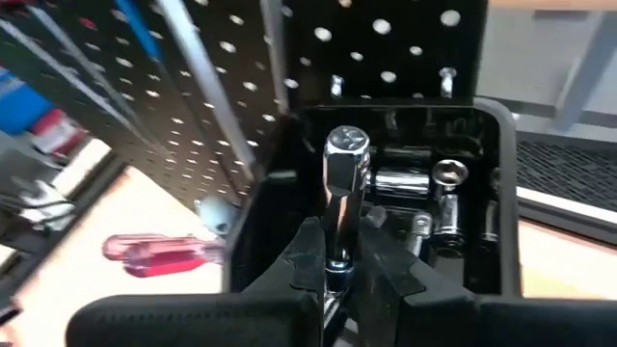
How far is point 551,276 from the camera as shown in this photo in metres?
0.32

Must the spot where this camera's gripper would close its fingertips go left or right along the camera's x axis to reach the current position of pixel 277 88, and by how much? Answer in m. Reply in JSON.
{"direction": "left", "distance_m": 0.026}

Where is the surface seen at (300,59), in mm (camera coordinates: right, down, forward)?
(-5, -55, 146)

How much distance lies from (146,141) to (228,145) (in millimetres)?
82

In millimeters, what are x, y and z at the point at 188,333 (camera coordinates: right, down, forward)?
(-14, 18, 35)

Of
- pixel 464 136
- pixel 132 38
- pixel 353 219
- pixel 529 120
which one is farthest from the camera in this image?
pixel 529 120

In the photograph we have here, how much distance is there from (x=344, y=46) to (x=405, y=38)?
2.6cm

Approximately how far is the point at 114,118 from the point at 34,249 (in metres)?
0.51

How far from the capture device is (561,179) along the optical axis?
597 mm

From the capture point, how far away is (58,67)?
0.20 m

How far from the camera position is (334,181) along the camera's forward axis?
0.296 feet

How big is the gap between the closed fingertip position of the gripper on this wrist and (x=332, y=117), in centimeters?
6.5

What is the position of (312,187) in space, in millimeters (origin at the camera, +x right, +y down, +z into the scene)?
(1, 6, 166)

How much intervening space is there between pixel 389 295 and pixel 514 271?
0.05m

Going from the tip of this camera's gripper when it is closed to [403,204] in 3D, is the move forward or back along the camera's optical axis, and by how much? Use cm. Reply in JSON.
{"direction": "forward", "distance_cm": 4.9}

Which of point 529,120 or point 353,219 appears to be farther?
point 529,120

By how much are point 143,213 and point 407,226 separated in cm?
54.4

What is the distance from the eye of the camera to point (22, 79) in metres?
0.23

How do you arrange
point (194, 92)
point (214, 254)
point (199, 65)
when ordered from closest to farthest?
point (199, 65) → point (194, 92) → point (214, 254)

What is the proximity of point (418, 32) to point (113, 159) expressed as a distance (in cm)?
71.6

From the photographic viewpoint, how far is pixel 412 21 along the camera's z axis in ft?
0.39

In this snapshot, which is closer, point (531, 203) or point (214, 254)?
point (214, 254)

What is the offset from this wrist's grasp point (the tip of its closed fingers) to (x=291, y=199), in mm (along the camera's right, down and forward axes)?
(-19, -7, 40)

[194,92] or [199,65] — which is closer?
[199,65]

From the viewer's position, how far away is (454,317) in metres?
0.04

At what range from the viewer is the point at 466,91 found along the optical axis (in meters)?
0.13

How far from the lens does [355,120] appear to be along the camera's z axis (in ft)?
0.50
